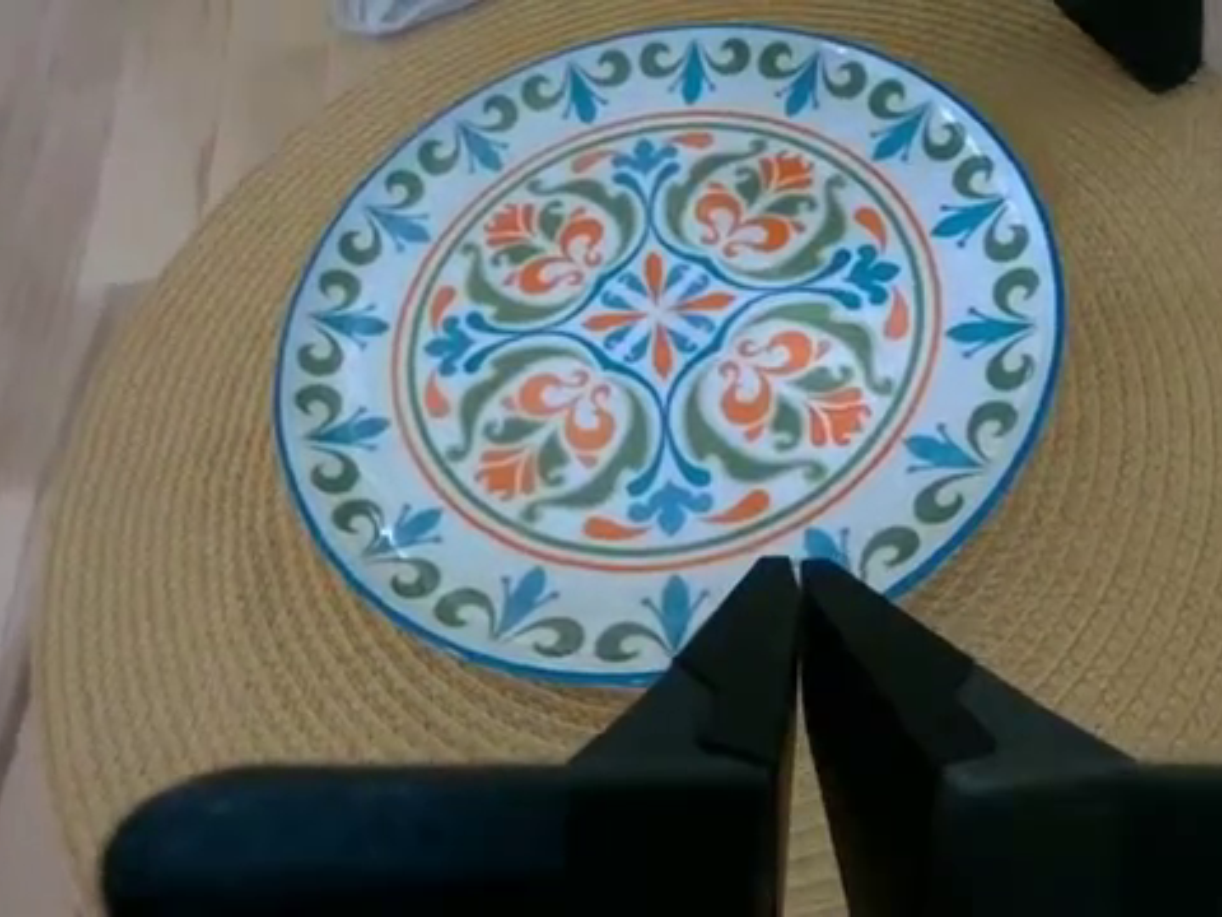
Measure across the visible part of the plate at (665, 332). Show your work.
Actual span ≈ 20.0 cm
Edges: (288, 477), (1037, 212)
Span in the image = √((1037 - 288)² + (477 - 212)²) = 794 px
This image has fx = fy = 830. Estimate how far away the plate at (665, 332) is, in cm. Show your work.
Distance = focal length × actual span / span in the image = 830 × 20.0 / 794 = 20.9 cm
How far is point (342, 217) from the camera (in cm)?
24.0
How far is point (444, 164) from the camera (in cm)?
25.5
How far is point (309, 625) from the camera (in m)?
0.21
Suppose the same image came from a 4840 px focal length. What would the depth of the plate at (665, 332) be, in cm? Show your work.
Distance = focal length × actual span / span in the image = 4840 × 20.0 / 794 = 121.9 cm
